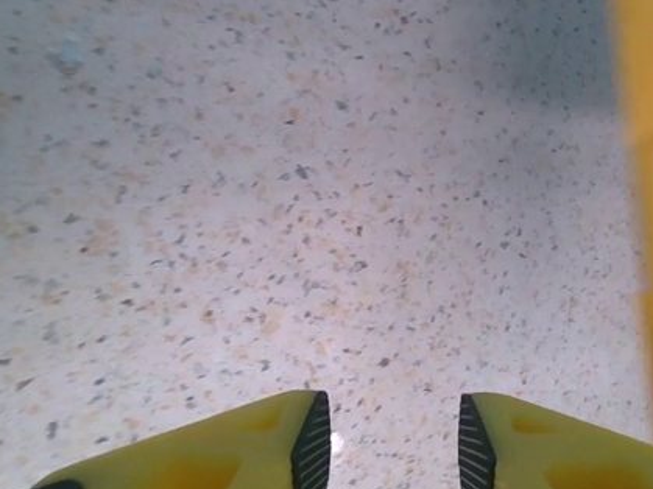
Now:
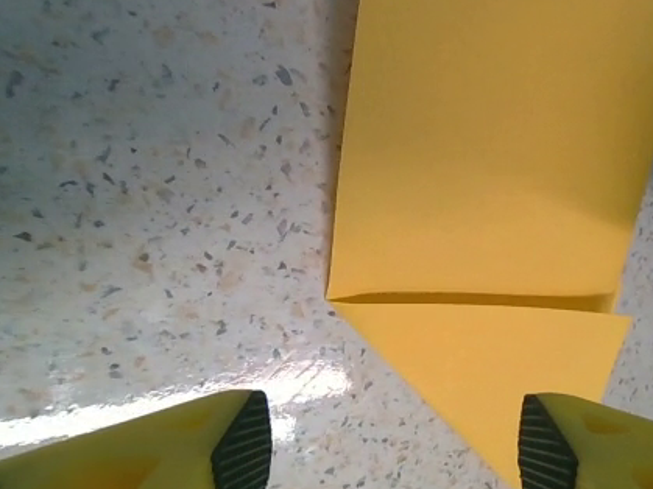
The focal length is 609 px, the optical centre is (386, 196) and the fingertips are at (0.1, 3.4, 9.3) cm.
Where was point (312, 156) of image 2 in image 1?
[325, 229]
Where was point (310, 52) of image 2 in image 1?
[319, 153]
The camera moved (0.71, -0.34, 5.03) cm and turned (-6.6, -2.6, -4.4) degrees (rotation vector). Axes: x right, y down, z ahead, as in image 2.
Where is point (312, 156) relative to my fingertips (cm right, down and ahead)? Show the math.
Same point in image 1: (325, 229)
Lens distortion: small
Corrected for the turn = (325, 229) rotated by (6.6, 2.6, 4.4) degrees = (353, 155)
Disparity in x = 353 − 312 = 41 px
Pixels from centre = 353 − 386 = -33 px
Depth = (focal length × move right − pixels from centre × move ahead) / disparity = (609 × 0.71 − (-33) × 5.03) / 41 = (432.39 − (-165.99)) / 41 = 598.38 / 41 = 14.6 cm
Right of the camera = (x − centre x) × depth / focal length = (312 − 386) × 14.6 / 609 = -1.8 cm
Down from the camera = (y − centre y) × depth / focal length = (156 − 196) × 14.6 / 609 = -1.0 cm
Offset = (right, down, depth) − fingertips = (-1.8, -1.0, 14.6) − (0.1, 3.4, 9.3) = (-1.9, -4.4, 5.3) cm
Is that point where the fingertips would close? no
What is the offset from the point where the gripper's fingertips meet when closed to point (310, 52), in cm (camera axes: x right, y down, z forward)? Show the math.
Same point in image 1: (319, 153)
Lens distortion: small
Corrected for the turn = (319, 153) rotated by (6.6, 2.6, 4.4) degrees = (352, 78)
Disparity in x = 352 − 310 = 42 px
Pixels from centre = 352 − 386 = -34 px
Depth = (focal length × move right − pixels from centre × move ahead) / disparity = (609 × 0.71 − (-34) × 5.03) / 42 = (432.39 − (-171.02)) / 42 = 603.41 / 42 = 14.4 cm
Right of the camera = (x − centre x) × depth / focal length = (310 − 386) × 14.4 / 609 = -1.8 cm
Down from the camera = (y − centre y) × depth / focal length = (52 − 196) × 14.4 / 609 = -3.4 cm
Offset = (right, down, depth) − fingertips = (-1.8, -3.4, 14.4) − (0.1, 3.4, 9.3) = (-1.9, -6.8, 5.1) cm
Is that point where the fingertips would close? no
